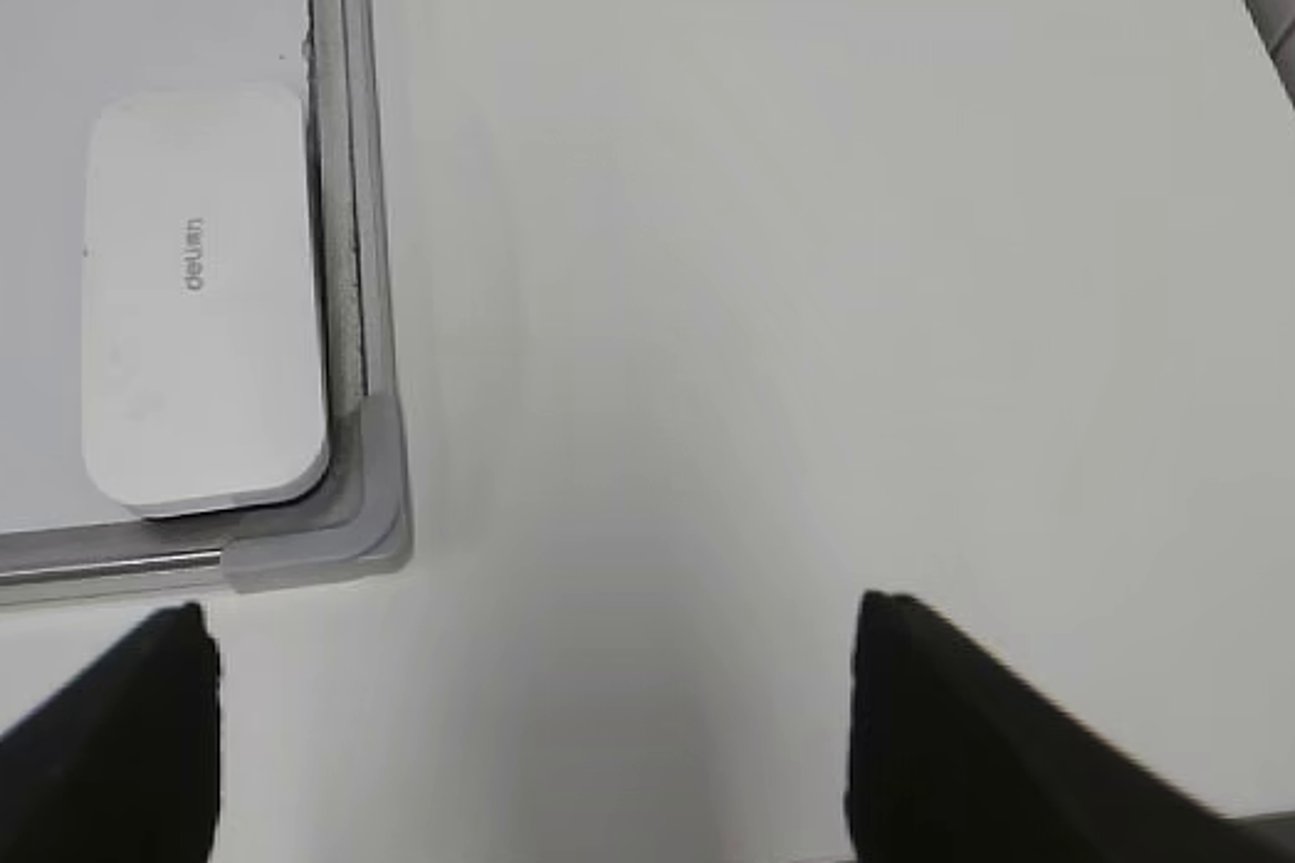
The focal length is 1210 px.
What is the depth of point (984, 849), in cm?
9.2
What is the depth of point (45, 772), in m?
0.086
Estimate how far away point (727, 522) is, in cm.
33.1
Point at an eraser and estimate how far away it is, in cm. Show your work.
Location: (201, 295)
Opposite edges: (83, 309), (317, 293)
Size in the image = √((317 - 83)² + (309 - 293)²) = 235 px
Real size ≈ 6.2 cm
Depth = focal length · real size / size in the image = 1210 · 6.2 / 235 = 31.9 cm
